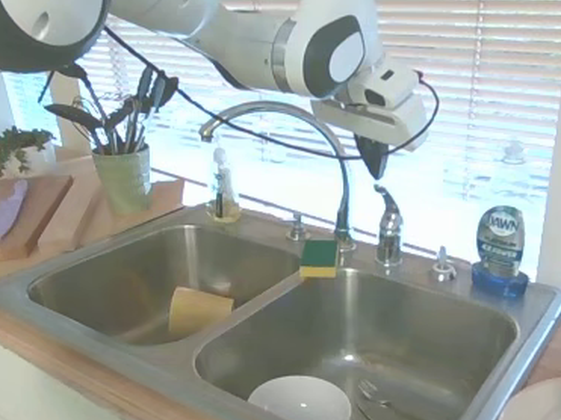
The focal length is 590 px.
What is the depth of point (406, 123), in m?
0.781
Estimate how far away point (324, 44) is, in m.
0.666
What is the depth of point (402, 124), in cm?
78.2
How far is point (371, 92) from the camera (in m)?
0.767
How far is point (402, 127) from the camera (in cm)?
78.6
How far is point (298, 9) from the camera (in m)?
0.687
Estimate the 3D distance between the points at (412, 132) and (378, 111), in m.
0.053
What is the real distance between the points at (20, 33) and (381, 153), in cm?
61.8
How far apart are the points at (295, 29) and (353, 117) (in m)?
0.205
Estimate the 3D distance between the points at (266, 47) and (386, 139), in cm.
22.7
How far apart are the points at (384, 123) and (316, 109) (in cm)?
13.9
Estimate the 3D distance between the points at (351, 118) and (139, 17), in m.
0.415
